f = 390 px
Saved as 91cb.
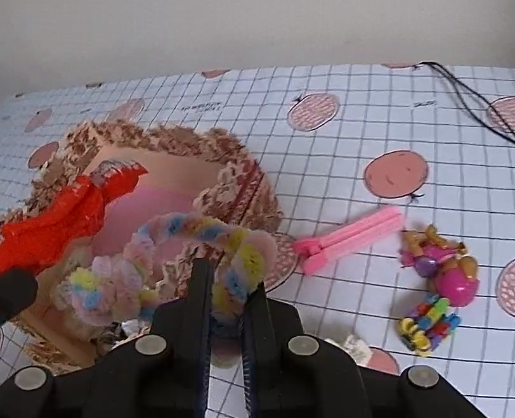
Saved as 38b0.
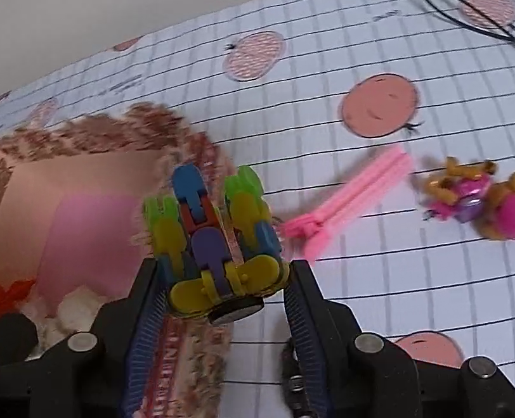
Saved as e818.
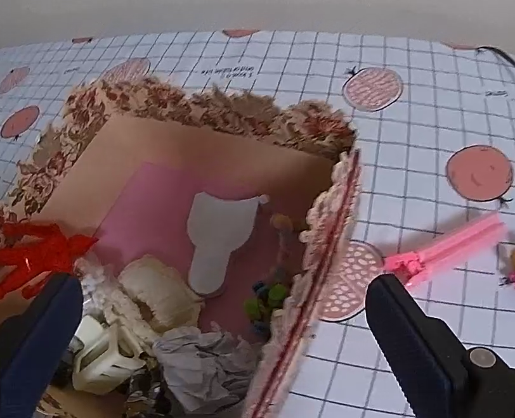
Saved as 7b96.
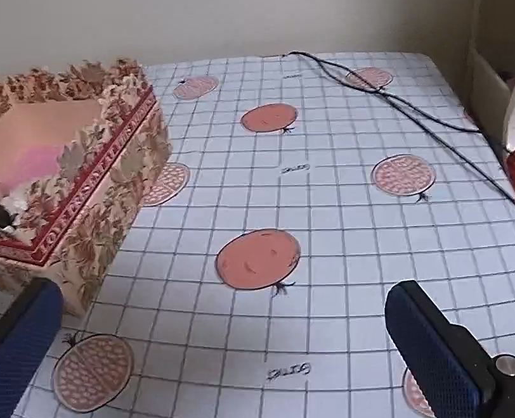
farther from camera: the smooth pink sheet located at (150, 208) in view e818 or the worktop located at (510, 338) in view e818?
The smooth pink sheet is deeper.
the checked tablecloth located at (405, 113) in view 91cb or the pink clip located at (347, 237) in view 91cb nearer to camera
The pink clip, it seems.
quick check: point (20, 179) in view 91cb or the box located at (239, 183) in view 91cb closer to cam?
The box located at (239, 183) in view 91cb is in front.
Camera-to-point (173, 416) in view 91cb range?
Somewhere near 72mm.
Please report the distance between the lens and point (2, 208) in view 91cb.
It's roughly 569mm from the lens.
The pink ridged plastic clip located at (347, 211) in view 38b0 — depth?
It's roughly 260mm from the lens.
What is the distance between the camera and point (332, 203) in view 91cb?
398mm.
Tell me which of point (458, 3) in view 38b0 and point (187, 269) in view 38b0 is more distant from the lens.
Point (458, 3) in view 38b0 is more distant.
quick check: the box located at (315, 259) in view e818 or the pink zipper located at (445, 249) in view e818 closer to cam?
The box, I think.
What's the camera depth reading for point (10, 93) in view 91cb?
Its depth is about 954mm.
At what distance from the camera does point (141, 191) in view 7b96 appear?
About 376mm from the camera.
